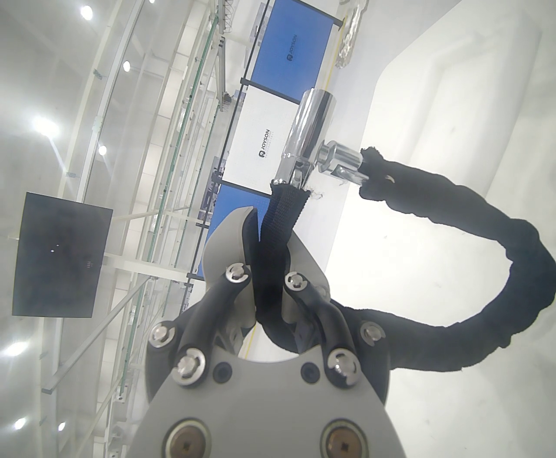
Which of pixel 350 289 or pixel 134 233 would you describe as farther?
pixel 134 233

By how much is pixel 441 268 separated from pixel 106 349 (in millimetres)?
6886

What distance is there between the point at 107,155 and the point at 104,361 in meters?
4.92

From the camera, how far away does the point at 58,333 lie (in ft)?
12.88

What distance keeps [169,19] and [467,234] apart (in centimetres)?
683.5

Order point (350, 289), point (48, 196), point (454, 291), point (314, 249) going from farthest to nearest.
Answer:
point (48, 196)
point (314, 249)
point (350, 289)
point (454, 291)

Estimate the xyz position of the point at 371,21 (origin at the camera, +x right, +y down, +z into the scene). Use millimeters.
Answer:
(1130, -2315, 2120)

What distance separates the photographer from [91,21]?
3.06 metres

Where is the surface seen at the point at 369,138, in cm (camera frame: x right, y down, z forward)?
(26.2, -23.8, 53.4)

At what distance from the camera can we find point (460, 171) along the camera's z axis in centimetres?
28.4

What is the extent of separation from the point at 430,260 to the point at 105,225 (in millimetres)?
3488

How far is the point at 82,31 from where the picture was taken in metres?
3.00

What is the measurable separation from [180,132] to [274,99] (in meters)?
3.81

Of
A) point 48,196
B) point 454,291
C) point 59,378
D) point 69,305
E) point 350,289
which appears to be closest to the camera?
point 454,291

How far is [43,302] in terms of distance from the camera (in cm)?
264.5

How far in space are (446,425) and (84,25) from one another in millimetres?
5643

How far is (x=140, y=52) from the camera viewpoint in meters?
4.16

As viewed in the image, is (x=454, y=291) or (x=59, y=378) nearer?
(x=454, y=291)

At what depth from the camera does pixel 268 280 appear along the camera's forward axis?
10.1 cm

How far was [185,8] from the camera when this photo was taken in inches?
180.37

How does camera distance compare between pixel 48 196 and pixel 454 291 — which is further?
pixel 48 196

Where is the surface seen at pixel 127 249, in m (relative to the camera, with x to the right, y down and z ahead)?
(-3.615, 0.515, 5.196)

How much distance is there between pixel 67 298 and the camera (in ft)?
9.12
